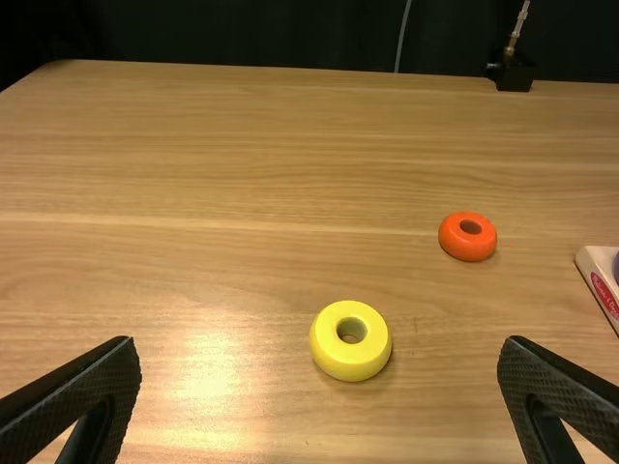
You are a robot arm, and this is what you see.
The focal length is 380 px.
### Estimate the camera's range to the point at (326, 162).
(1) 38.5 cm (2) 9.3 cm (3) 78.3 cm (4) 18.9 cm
1

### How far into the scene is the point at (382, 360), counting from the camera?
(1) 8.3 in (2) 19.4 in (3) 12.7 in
1

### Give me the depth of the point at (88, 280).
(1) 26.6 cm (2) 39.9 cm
1

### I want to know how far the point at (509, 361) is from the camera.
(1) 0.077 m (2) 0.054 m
1

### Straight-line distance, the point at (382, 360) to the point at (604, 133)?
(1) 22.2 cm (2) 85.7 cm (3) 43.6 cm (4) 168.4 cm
3

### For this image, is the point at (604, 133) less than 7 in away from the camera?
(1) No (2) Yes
1

